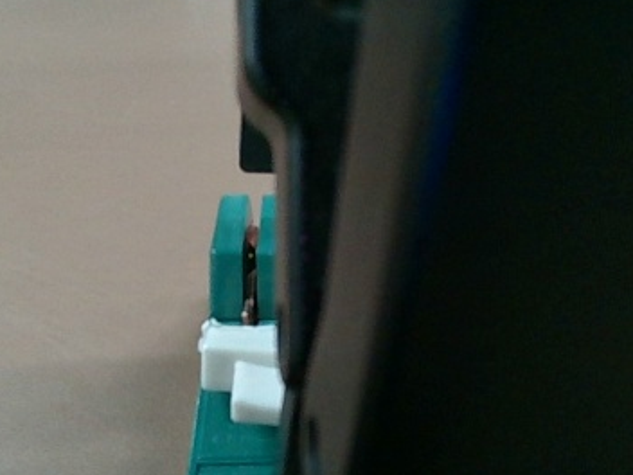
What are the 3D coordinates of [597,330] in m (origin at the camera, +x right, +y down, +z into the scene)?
(0.025, 0.008, 0.061)

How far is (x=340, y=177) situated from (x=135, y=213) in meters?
0.209

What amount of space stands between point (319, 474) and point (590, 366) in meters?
0.029

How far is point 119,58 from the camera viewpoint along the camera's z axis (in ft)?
1.350

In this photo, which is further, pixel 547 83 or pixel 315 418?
pixel 315 418

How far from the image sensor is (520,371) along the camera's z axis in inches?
2.42

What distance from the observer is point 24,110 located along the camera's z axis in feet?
1.151

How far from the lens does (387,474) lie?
2.52 inches

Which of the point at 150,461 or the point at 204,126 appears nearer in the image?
the point at 150,461

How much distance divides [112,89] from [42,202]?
0.116 meters

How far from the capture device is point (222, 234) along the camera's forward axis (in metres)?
0.167

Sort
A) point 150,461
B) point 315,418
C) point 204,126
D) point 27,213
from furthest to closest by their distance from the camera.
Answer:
point 204,126 → point 27,213 → point 150,461 → point 315,418

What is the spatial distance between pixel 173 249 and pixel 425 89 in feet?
0.668

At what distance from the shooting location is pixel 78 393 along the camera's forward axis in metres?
0.188

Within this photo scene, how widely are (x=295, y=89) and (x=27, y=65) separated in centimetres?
38.0

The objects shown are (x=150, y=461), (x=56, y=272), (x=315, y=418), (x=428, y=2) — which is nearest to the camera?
(x=428, y=2)

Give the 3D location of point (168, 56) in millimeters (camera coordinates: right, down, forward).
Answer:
(-87, -105, 413)

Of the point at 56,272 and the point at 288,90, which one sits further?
the point at 56,272

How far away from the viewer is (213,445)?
0.135 metres

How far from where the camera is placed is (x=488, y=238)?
0.185 ft

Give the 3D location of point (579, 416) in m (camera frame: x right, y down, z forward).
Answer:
(0.025, 0.017, 0.064)

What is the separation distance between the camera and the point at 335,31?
72 millimetres

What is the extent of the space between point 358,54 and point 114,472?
0.138 m
